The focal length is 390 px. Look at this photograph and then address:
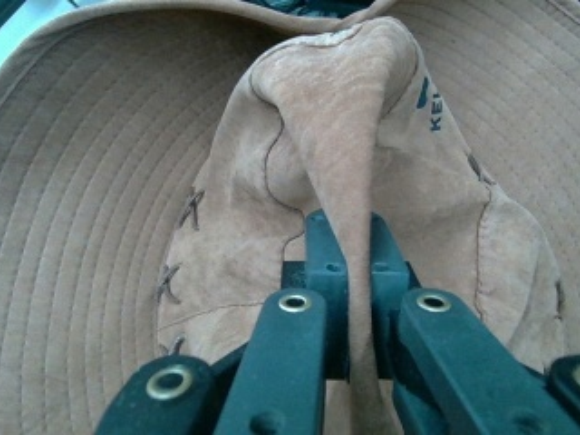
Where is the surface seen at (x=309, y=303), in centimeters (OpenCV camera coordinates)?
(0.4, 1.6, 7.3)

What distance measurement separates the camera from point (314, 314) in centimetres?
7.0

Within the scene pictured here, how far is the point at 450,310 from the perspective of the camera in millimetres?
68

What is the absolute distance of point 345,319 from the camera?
8.6cm

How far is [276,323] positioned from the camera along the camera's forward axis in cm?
6.8

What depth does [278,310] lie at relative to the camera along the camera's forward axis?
0.234 feet

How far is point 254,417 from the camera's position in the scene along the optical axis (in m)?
0.051

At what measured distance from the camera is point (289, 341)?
0.210ft

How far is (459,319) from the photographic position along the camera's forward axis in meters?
0.066

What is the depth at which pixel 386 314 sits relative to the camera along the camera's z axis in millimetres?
83
